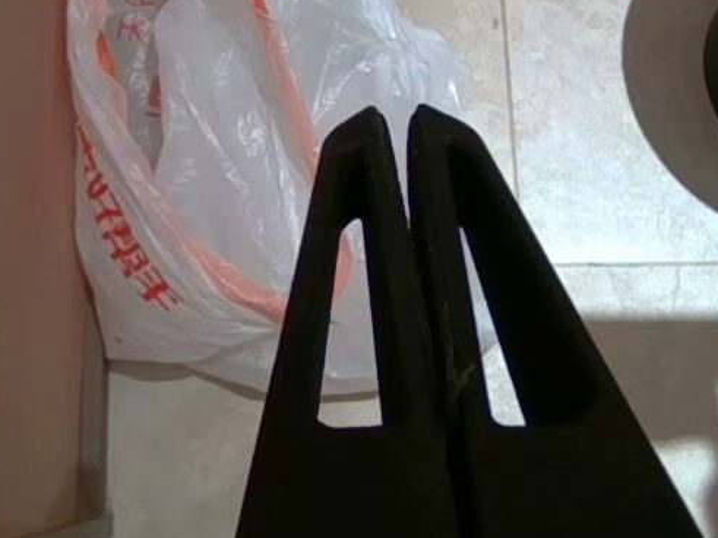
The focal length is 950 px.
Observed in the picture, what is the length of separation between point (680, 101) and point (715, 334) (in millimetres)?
185

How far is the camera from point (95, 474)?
0.615m

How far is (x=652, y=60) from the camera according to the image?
30.41 inches

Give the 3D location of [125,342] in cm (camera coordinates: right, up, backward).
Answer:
(-14.0, -4.3, -56.7)

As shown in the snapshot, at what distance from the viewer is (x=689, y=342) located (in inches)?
28.28

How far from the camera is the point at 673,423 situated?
70.8cm

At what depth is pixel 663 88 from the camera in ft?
2.510

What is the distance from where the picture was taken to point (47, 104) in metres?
0.489

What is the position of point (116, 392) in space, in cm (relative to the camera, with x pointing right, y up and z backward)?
(-17.3, -8.6, -67.7)

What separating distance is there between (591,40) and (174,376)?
0.423 meters

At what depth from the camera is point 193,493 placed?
2.211 feet

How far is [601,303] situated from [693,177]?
0.125 m

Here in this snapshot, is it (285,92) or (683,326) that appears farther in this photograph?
(683,326)

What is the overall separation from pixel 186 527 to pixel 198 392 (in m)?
0.091

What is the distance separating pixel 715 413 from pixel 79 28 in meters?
0.513

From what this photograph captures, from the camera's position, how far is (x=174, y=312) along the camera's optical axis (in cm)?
52.3

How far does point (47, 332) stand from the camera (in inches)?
19.82

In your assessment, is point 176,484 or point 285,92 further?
point 176,484

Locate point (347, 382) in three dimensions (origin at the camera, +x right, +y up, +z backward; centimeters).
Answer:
(-1.0, -7.1, -62.6)

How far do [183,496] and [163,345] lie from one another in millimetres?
170
